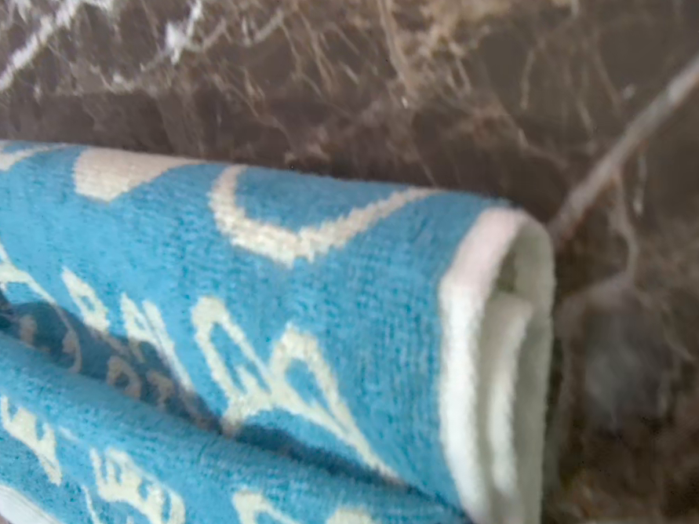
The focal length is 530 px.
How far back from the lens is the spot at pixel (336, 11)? Approx. 10.4 centimeters
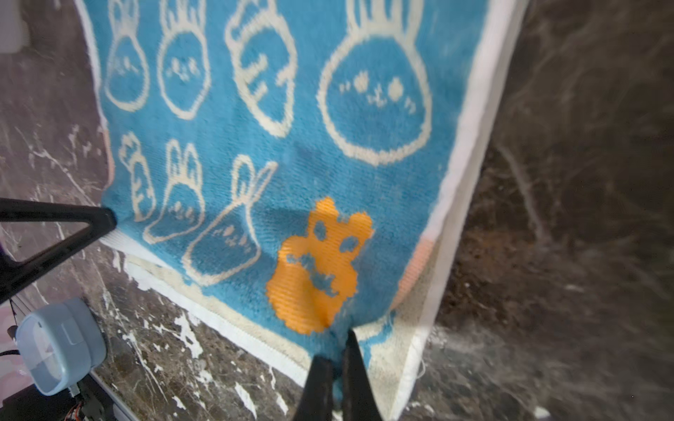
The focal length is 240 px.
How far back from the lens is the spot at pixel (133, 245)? Approx. 18.7 centimeters
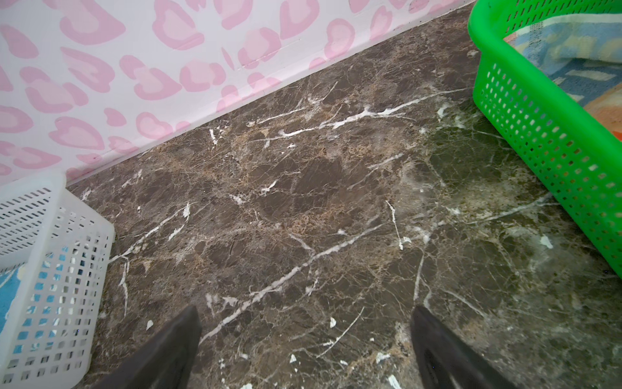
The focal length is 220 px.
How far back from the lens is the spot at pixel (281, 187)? Approx. 30.6 centimeters
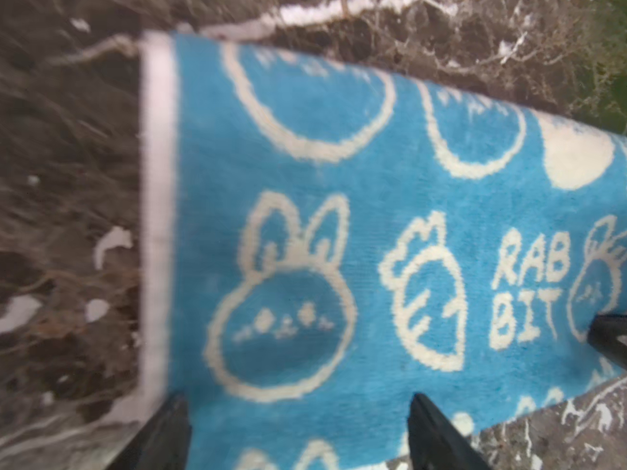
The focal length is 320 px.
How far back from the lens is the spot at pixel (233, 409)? Approx. 10.7 centimeters
